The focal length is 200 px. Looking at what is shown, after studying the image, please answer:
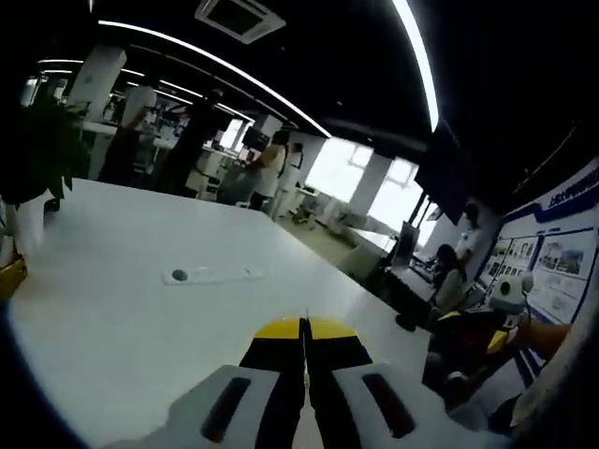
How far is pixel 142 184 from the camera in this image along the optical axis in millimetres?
2186

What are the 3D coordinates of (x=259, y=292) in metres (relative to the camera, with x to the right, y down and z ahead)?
(-0.119, 0.184, 0.507)

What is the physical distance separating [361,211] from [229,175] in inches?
142.91

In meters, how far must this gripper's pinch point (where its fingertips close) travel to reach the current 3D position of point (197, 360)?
0.269

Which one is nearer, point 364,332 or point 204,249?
point 364,332

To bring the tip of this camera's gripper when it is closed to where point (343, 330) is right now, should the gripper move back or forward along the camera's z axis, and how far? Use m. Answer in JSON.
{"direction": "back", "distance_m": 0.039}

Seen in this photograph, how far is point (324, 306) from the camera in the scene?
0.578 metres

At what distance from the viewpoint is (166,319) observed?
273 mm

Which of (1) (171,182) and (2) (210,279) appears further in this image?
(1) (171,182)

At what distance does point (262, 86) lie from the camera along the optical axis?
3482 mm

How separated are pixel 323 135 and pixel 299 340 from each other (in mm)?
6480

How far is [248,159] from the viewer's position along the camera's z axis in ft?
11.786

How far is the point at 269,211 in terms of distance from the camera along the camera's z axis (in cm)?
378.6

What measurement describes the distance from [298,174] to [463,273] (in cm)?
315.8

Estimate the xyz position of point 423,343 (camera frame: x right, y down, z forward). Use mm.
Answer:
(447, 444, 537)

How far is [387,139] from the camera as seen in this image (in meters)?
3.863

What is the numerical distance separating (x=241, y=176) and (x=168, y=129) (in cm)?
418.1

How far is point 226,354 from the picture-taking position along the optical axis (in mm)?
278

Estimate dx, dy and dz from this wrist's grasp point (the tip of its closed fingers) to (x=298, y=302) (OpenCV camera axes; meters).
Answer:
(-0.013, 0.175, 0.418)

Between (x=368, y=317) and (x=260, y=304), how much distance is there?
385 mm

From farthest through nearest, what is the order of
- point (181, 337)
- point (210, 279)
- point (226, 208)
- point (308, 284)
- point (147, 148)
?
point (147, 148), point (226, 208), point (308, 284), point (210, 279), point (181, 337)

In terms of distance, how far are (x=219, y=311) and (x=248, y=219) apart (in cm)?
70.7

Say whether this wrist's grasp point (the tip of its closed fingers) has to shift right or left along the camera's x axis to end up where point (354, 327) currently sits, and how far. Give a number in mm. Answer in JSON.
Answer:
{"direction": "right", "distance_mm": 154}

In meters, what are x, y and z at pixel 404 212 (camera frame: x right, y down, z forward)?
(2.460, -0.287, 4.360)

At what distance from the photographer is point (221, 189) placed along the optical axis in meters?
2.242

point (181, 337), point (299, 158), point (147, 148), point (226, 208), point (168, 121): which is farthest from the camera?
point (168, 121)
